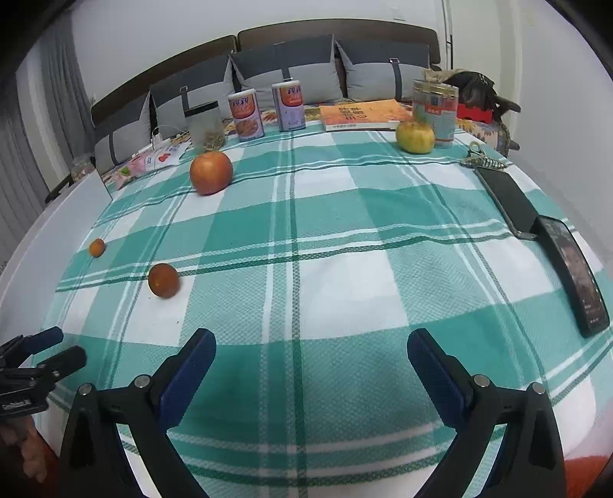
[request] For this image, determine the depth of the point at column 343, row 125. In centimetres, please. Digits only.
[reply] 42.5
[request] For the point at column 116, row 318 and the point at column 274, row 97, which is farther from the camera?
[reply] point at column 274, row 97
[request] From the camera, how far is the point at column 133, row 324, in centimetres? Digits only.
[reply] 17.7
